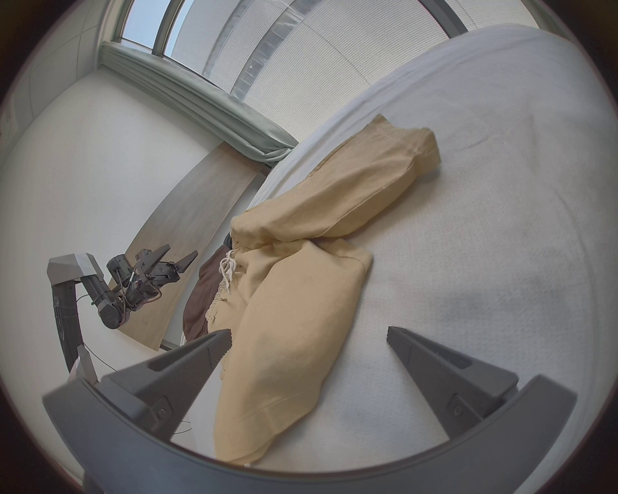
### Compute the norm of the vector from point 449,297 to point 249,376. (Unit: millimetres) No need to be exact. Format: JSON
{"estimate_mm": 121}

### How far apart are point 296,206 and point 420,155 in real space, point to point? (Unit: millimetres) No need to be exact. Format: JSON
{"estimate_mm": 122}

### What depth would a depth sensor at the camera report for point 449,297? (Unit: millimetres) No need to be exact. Format: JSON
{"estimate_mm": 66}

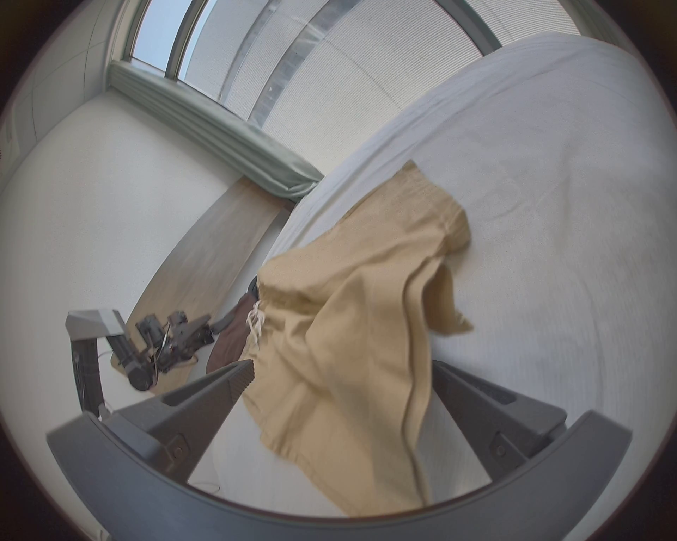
### Compute the norm of the vector from point 274,265 to point 463,281. (Unit: millimetres) No need to be exact. Format: JSON
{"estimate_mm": 377}

### How far apart are point 281,107 and point 378,206 in real space, point to point? (Unit: millimetres) No need to be exact. Format: JSON
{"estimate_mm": 1221}

### What depth would a depth sensor at the camera report for point 253,428? (Unit: millimetres) No need to be exact. Format: JSON
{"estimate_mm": 219}

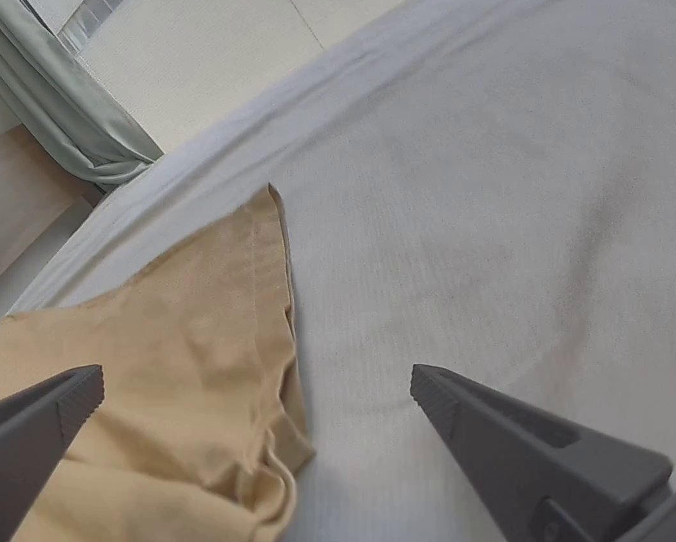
### Compute the norm of the vector from point 248,468 to point 316,231. (Unit: millimetres) No need to be exact. Format: JSON
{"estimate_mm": 140}

### How far apart are point 95,130 and point 374,326 in real space, point to point? (Unit: millimetres) No need to be exact. Format: JSON
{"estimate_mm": 1278}

### What depth would a depth sensor at the camera report for point 95,130? (Unit: millimetres) No need to be exact. Format: JSON
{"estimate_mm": 916}

